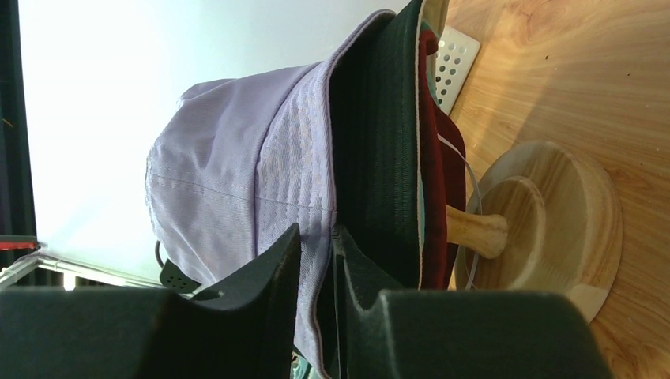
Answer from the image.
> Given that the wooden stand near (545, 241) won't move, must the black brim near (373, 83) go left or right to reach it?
Right
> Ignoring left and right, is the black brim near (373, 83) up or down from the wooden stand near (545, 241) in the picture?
Up
